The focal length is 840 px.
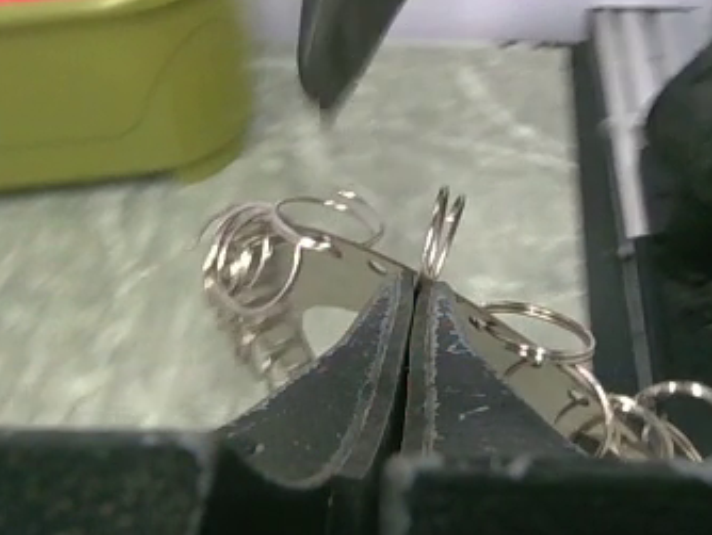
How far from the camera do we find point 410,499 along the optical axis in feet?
0.110

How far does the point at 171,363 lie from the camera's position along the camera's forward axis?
51.1cm

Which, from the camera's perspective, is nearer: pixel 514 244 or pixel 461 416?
pixel 461 416

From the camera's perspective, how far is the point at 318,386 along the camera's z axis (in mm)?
96

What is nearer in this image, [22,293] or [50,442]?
[50,442]

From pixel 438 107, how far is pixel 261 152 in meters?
0.140

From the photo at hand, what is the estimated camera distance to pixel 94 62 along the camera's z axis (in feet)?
1.644

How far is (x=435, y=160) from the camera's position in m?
0.606

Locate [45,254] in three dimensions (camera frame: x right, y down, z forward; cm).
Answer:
(-20.2, -1.0, 57.6)

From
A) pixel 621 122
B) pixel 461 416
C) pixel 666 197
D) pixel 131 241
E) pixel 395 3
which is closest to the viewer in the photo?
pixel 461 416

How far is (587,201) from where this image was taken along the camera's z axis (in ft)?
1.868

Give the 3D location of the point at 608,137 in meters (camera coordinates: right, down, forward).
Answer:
(0.191, -0.098, 0.609)

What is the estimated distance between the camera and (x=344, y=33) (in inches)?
5.88

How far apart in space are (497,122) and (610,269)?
6.30 inches

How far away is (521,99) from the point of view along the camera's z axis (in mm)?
644

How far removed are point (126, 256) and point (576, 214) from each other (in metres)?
0.302

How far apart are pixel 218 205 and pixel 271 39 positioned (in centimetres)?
25.5

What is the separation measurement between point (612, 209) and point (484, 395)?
1.642 feet

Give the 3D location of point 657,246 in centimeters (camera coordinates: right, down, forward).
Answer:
(19.3, -1.3, 51.7)

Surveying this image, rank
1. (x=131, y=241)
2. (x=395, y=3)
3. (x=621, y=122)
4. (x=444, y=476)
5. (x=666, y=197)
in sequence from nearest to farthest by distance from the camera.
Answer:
(x=444, y=476) < (x=395, y=3) < (x=666, y=197) < (x=131, y=241) < (x=621, y=122)

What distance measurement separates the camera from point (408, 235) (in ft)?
1.841

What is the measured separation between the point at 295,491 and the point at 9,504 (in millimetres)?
13

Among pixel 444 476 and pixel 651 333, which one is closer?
pixel 444 476
